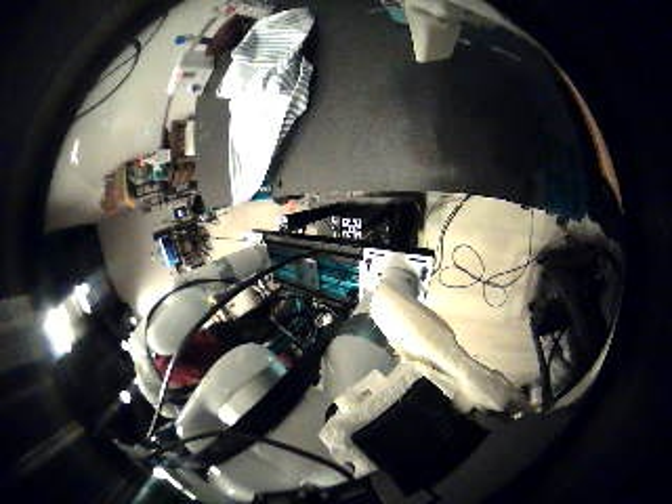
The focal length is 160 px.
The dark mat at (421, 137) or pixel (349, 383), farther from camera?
the dark mat at (421, 137)
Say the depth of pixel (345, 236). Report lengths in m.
about 0.391 metres
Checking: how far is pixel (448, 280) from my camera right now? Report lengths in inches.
about 35.2 inches
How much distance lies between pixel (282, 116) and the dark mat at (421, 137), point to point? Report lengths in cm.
about 18.9 centimetres
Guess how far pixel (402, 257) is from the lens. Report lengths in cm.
about 27.2 centimetres
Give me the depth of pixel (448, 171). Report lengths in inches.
about 5.4 inches
